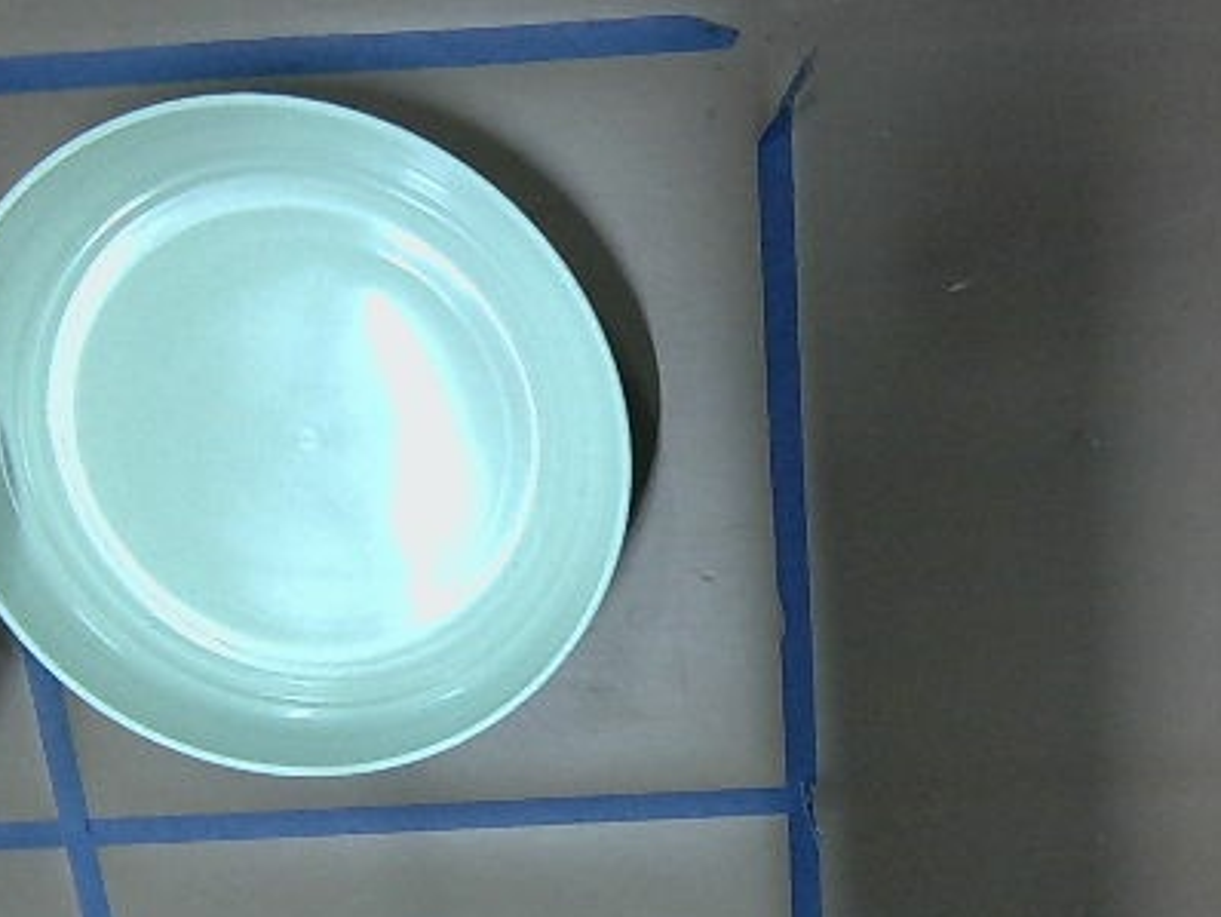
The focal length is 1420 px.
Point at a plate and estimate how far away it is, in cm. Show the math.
Pixel: (286, 421)
Edge pixels: (282, 96), (282, 771)
Apparent size = 771 - 96 = 675 px
True size ≈ 19.8 cm
Depth = focal length × true size / apparent size = 1420 × 19.8 / 675 = 41.7 cm
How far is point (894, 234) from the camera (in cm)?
40.7
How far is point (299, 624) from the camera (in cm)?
43.5
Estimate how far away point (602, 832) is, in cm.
46.1
